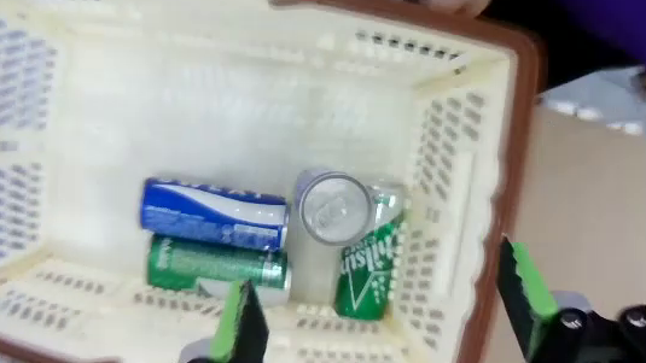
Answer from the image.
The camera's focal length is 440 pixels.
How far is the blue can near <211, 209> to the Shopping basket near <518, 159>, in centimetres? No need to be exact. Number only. 25
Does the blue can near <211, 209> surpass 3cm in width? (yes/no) Yes.
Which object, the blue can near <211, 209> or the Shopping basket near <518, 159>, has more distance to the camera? blue can
